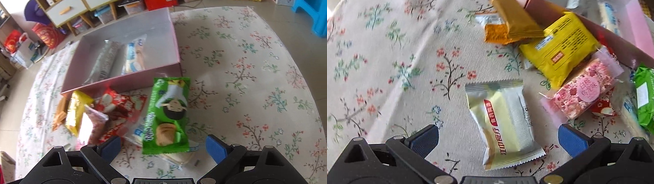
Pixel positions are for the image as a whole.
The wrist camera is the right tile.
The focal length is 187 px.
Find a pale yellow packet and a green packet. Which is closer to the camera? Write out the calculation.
Pale yellow packet: pixel (507, 122), depth ≈ 17.0 cm
Green packet: pixel (648, 97), depth ≈ 19.1 cm
Comparison: 17.0 < 19.1
Answer: pale yellow packet
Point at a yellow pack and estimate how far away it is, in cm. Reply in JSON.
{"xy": [562, 45], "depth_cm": 19.0}
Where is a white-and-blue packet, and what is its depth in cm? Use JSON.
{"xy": [608, 16], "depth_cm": 26.7}
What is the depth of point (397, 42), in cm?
19.5
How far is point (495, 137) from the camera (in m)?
0.164
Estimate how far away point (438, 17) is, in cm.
21.6
